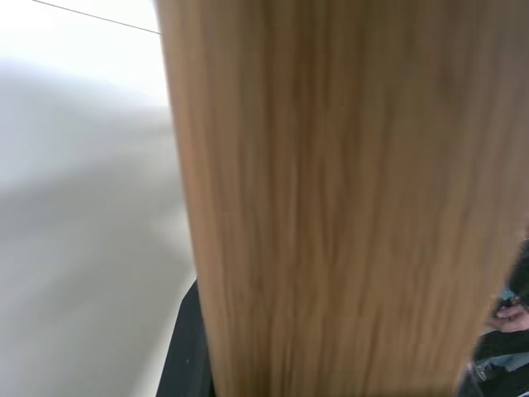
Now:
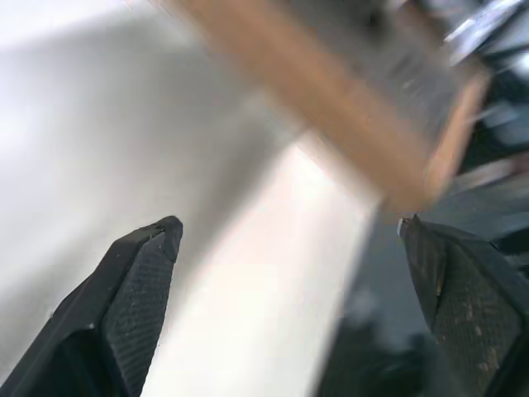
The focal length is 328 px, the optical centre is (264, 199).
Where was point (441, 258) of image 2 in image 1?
on the gripper
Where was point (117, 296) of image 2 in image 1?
on the gripper
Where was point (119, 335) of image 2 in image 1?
on the gripper
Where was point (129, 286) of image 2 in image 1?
on the gripper
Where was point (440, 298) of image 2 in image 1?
on the gripper
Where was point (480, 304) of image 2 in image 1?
on the gripper
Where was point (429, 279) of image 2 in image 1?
on the gripper
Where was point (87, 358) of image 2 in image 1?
on the gripper
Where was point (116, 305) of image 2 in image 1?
on the gripper
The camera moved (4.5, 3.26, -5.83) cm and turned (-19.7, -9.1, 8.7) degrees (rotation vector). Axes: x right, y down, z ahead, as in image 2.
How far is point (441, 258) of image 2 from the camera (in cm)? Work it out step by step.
In image 1: it moves with the camera, so can't triangulate
Depth ≈ 7.8 cm
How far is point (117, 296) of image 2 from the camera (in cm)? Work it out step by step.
In image 1: it moves with the camera, so can't triangulate
Depth ≈ 6.2 cm
